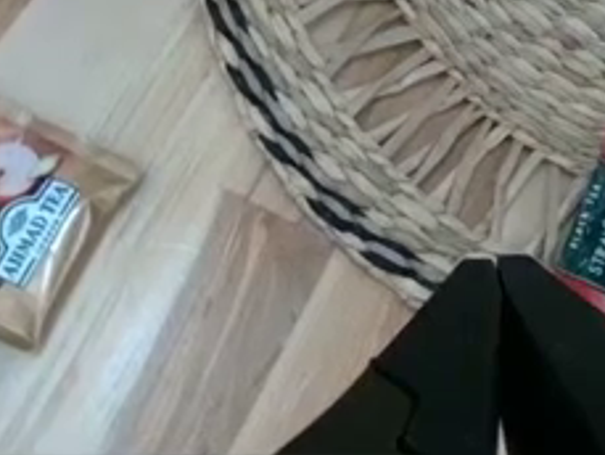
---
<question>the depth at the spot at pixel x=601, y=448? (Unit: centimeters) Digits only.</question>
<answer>6.1</answer>
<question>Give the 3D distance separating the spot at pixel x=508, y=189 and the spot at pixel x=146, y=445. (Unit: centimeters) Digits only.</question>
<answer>13.5</answer>
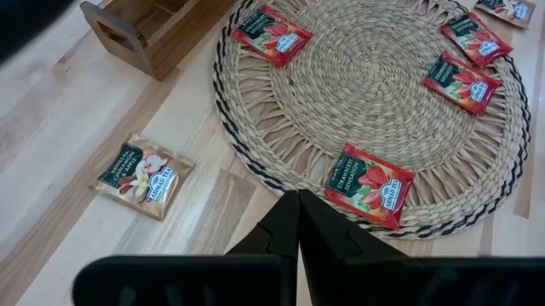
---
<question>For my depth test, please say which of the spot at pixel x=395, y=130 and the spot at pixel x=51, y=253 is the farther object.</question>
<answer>spot at pixel x=395, y=130</answer>
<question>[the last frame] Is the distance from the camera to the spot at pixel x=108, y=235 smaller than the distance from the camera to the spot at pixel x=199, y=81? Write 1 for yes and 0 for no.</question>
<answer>1</answer>
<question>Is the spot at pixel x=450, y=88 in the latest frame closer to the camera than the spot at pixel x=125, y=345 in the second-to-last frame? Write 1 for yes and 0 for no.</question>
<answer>0</answer>
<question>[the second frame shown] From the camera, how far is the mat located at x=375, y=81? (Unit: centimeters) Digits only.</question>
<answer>31.8</answer>
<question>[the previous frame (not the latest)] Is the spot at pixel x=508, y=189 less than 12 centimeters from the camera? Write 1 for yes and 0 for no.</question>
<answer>0</answer>
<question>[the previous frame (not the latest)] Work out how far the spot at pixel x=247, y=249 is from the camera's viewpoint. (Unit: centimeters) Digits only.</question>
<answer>27.5</answer>
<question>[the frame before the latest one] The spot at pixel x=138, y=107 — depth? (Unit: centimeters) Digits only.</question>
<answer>28.9</answer>
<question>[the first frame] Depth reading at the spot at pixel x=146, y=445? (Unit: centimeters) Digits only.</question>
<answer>26.1</answer>
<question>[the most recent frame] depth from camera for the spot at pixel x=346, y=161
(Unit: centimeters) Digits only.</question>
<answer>27.0</answer>
